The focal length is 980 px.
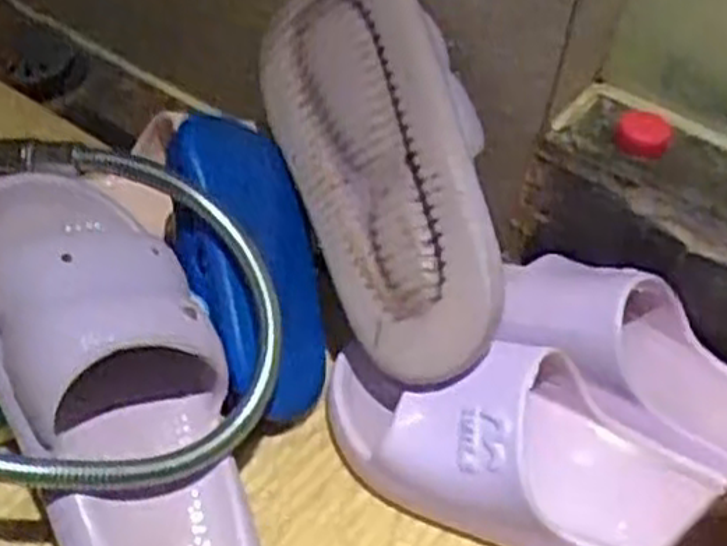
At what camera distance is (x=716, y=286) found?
0.586 m

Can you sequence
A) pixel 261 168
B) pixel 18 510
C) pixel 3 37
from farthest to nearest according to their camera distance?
1. pixel 3 37
2. pixel 261 168
3. pixel 18 510

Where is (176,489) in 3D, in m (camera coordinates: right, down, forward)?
(-0.093, 0.107, 0.480)

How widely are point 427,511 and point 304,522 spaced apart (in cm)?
6.6

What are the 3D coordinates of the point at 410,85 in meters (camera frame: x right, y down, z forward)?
(0.026, -0.102, 0.542)

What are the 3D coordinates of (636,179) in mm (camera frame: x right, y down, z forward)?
(159, -54, 584)

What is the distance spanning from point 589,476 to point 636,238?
157 mm

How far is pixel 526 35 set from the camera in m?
0.559

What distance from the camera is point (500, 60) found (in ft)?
1.911

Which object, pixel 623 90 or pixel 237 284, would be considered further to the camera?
pixel 623 90

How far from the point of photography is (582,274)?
0.602 metres

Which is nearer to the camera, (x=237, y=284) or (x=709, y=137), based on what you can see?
(x=237, y=284)

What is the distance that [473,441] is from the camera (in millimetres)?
496

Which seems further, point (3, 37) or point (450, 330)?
point (3, 37)

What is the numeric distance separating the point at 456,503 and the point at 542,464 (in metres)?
0.048

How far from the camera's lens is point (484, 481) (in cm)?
49.6

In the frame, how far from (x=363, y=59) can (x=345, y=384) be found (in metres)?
0.185

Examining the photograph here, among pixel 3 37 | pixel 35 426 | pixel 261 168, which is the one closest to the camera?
pixel 35 426

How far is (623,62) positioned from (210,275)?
0.284m

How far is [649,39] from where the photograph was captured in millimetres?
626

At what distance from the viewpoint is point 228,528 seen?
48.0 cm

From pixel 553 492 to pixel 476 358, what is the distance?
3.04 inches

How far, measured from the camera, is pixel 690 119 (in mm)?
592
